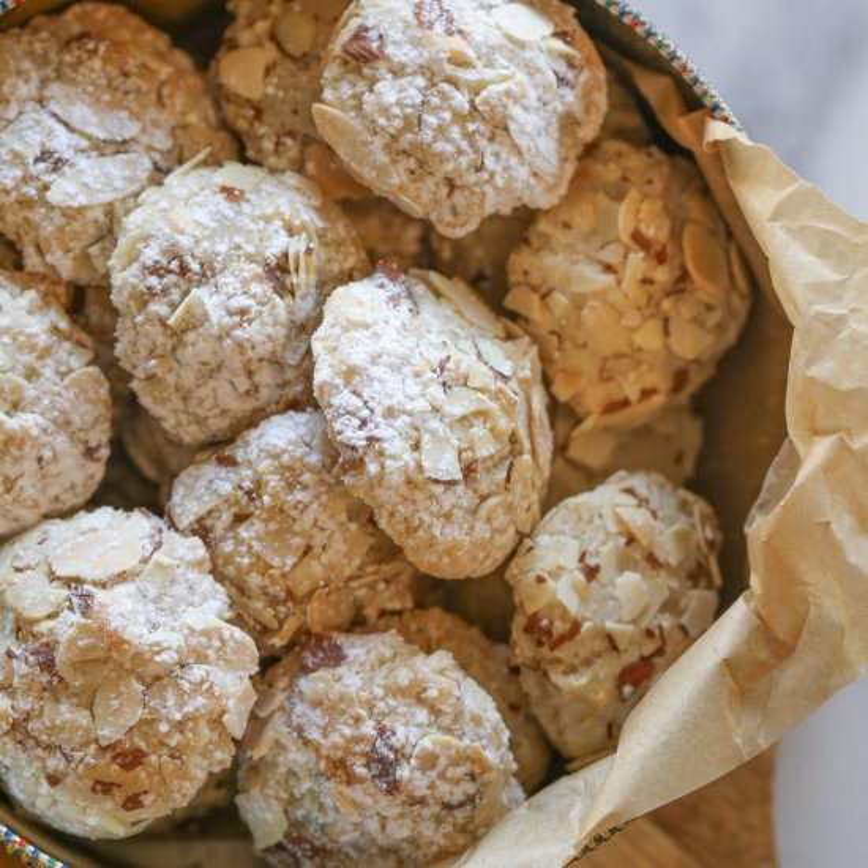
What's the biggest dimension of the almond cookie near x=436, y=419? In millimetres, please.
49
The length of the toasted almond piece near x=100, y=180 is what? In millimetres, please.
18
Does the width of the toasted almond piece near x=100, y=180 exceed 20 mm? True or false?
false
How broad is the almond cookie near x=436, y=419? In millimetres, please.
33
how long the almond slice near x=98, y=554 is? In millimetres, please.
15
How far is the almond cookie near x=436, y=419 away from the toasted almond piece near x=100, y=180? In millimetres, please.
68
